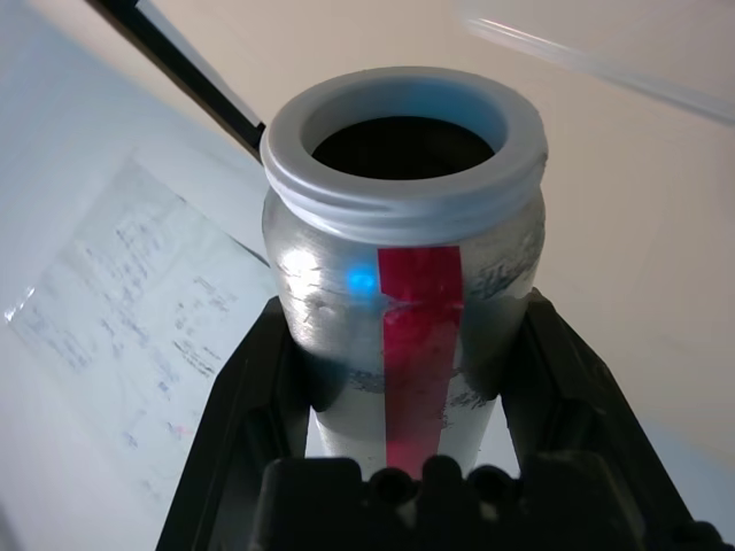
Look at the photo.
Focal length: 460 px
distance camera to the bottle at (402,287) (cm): 7
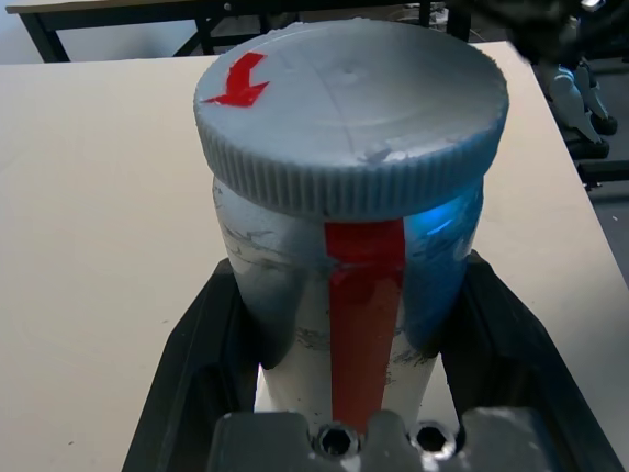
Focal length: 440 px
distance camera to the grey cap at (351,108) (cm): 8
